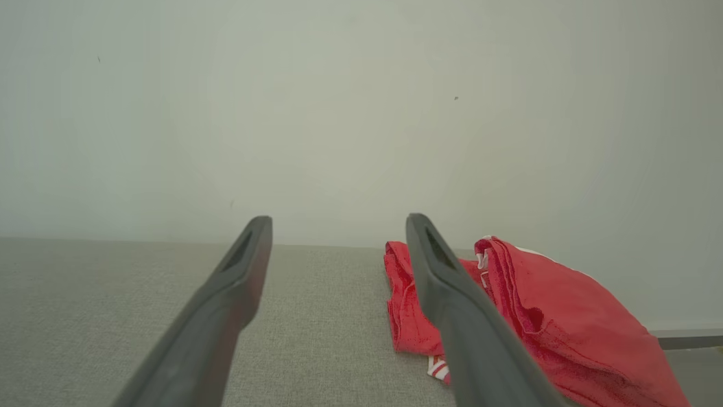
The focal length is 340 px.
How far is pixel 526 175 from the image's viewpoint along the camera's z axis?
2.004 ft

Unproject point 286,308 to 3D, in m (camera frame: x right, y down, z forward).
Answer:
(-0.076, 0.106, 0.334)

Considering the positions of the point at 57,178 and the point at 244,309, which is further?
the point at 57,178

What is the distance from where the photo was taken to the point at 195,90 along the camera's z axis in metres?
0.539

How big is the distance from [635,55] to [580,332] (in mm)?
532

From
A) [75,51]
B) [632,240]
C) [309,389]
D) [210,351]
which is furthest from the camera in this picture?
[632,240]

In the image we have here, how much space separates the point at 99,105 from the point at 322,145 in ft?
1.225

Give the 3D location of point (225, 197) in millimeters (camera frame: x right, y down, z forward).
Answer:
(-246, -11, 598)

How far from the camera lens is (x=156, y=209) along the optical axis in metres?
0.599

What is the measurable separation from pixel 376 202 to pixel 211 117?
316 millimetres

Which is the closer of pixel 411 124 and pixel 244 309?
pixel 244 309

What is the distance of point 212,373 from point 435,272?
5.9 centimetres

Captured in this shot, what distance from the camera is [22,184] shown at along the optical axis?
57.1 cm

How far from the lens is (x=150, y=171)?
0.577 metres

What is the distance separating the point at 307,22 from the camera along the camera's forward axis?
0.517 meters

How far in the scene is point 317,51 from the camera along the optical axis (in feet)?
1.742

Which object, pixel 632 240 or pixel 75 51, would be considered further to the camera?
pixel 632 240

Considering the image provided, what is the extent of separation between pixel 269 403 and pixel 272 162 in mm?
419

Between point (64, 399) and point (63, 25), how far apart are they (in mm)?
561

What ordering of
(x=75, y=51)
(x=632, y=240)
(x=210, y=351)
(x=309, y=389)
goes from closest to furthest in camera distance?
(x=210, y=351), (x=309, y=389), (x=75, y=51), (x=632, y=240)

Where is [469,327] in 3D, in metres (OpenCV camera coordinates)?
(0.024, 0.028, 0.075)

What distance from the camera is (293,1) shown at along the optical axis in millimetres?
507

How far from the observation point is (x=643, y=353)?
265mm
